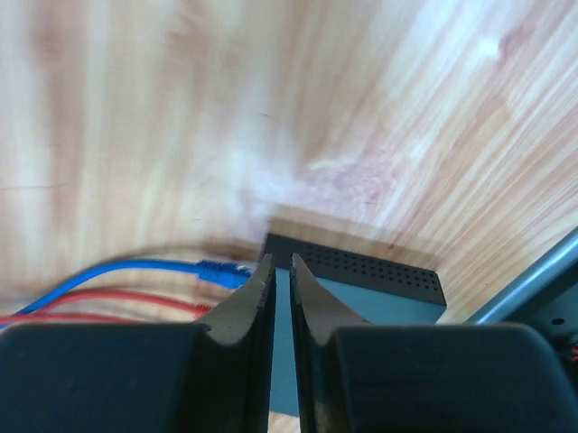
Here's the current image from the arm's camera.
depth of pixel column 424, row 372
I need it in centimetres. 3.1
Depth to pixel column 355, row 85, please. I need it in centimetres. 14.1
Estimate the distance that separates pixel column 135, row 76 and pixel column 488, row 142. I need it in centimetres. 15.3
